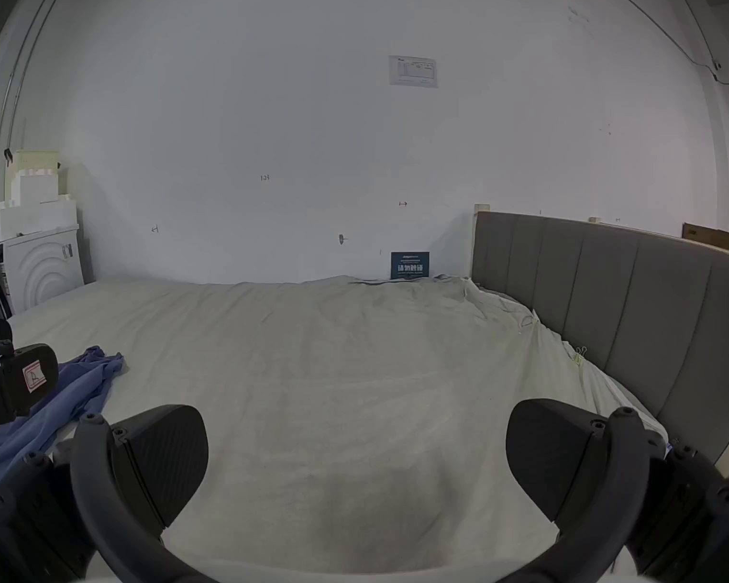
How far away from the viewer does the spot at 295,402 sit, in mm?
Maybe 432 mm.
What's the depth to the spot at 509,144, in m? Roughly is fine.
That's 1.06 m.
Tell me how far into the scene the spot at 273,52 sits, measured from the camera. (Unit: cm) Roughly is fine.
It's roughly 88 cm from the lens.
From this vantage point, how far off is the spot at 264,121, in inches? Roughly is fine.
I'd say 39 in.
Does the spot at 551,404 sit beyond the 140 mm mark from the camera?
No.
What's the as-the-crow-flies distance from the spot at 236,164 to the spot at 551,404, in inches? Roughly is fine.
Roughly 52 in in a straight line.
